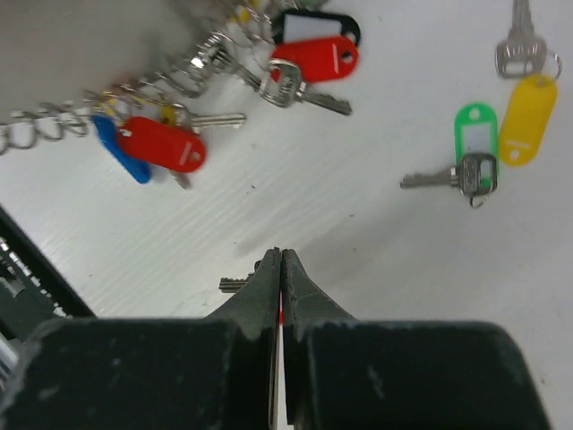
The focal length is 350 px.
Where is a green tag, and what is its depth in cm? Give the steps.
Location: (476, 120)
Opposite edges: (474, 103), (477, 151)
Span in pixels = sqrt((477 - 474)**2 + (151 - 103)**2) = 48 px
Physical span ~ 2.6 cm
Distance = focal length * physical span / span in pixels = 350 * 2.6 / 48 = 19.0 cm
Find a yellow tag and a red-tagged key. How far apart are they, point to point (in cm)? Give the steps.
Yellow tag: at (534, 96), depth ~ 18.6 cm
Red-tagged key: at (158, 143), depth ~ 19.4 cm
Offset across the image ~ 20.6 cm
Depth offset = 19.4 - 18.6 = 0.8 cm
Straight-line distance = sqrt(offset across the image**2 + depth offset**2) = sqrt(20.6**2 + 0.8**2) = 20.6 cm
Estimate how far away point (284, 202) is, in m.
0.207
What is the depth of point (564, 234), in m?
0.200
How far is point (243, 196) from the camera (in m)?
0.208
